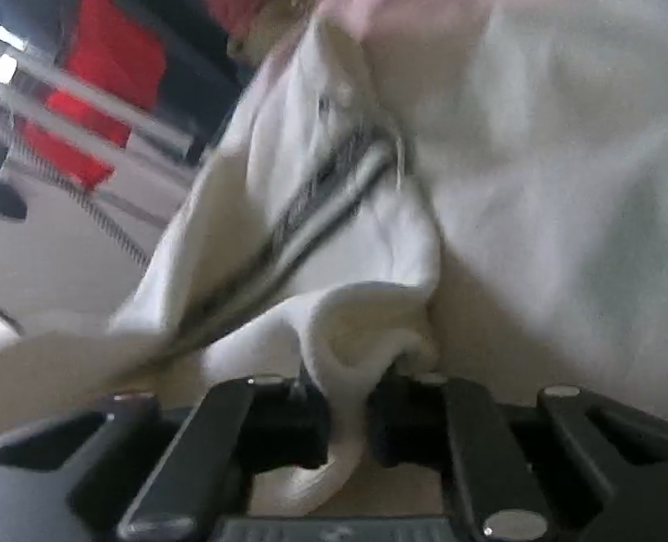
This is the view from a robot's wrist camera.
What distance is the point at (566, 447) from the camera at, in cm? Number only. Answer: 7.5
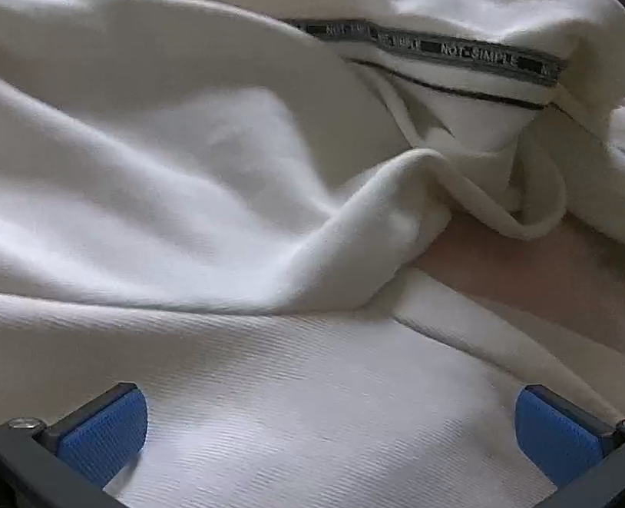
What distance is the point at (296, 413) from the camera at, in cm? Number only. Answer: 17.2
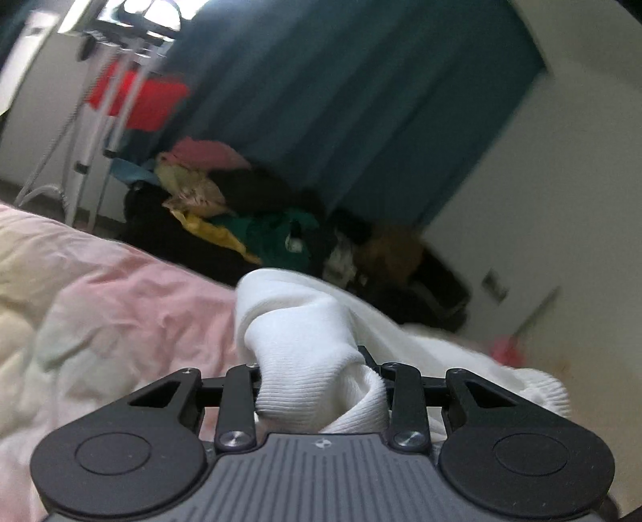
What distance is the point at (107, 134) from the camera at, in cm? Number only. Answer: 73.1
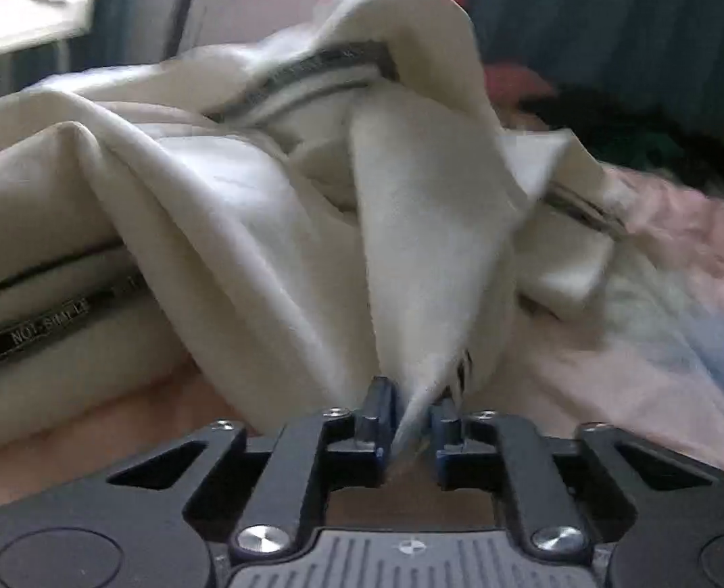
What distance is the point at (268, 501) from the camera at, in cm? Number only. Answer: 7.3
